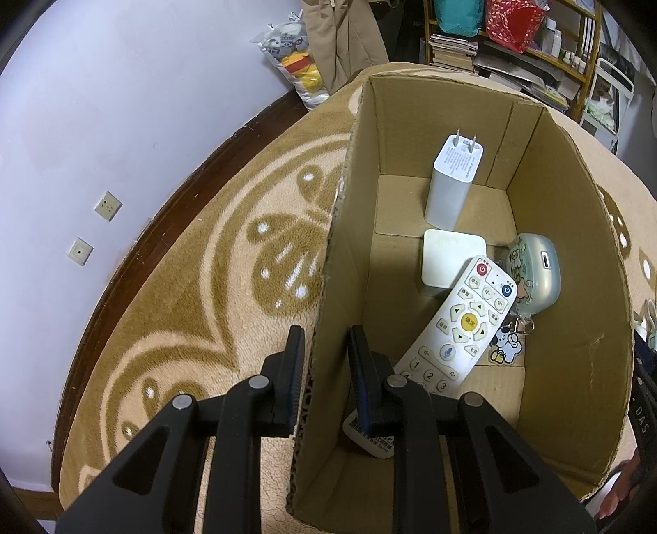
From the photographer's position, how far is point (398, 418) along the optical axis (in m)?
0.063

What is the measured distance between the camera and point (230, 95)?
0.809 m

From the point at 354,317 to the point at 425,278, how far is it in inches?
2.31

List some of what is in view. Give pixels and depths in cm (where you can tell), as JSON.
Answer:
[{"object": "wall", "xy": [103, 123]}, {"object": "white remote", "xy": [456, 325], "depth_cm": 13.8}, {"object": "white charger", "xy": [452, 181], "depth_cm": 14.6}, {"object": "white square block", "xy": [452, 257], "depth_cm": 16.3}, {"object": "pale green case", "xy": [534, 271], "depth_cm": 11.9}, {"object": "cardboard box", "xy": [341, 230], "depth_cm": 9.6}]

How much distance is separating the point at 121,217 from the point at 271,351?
935mm

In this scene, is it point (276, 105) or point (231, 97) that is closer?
point (231, 97)

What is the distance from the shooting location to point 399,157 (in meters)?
0.203

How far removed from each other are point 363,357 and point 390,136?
0.174 meters

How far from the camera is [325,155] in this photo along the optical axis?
277mm

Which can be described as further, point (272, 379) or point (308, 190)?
point (308, 190)

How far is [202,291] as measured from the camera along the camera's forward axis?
232mm

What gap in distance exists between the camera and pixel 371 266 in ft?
0.636

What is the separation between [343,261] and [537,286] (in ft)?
0.413

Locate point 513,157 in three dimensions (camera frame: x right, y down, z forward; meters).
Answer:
(0.163, -0.096, 0.158)

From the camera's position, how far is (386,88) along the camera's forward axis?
0.142m

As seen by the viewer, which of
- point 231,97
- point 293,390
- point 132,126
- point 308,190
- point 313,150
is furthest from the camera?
point 231,97

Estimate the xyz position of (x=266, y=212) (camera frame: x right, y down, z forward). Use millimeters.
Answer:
(-62, -59, 257)

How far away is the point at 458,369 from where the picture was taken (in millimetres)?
131
